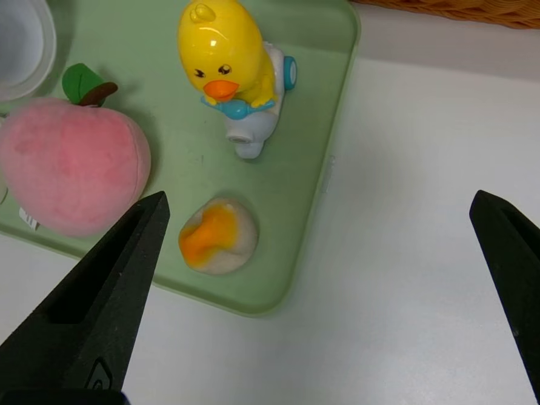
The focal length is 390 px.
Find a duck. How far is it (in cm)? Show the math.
Position in the image: (223, 55)
Endpoints: (184, 69), (262, 39)
Size in the image = √((262 − 184)² + (69 − 39)²) = 84 px
Actual size ≈ 5.2 cm
Depth = focal length × actual size ÷ size in the image = 390 × 5.2 ÷ 84 = 24.1 cm
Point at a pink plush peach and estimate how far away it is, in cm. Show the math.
Position in the image: (72, 149)
Endpoints: (57, 232), (83, 106)
Size in the image = √((83 − 57)² + (232 − 106)²) = 129 px
Actual size ≈ 10.1 cm
Depth = focal length × actual size ÷ size in the image = 390 × 10.1 ÷ 129 = 30.5 cm
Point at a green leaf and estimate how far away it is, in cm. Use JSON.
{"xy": [80, 79], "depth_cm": 32.6}
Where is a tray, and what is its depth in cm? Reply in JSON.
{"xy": [115, 35], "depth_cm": 38.2}
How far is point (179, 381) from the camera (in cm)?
32.7
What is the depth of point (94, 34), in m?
0.39
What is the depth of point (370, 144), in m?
0.32
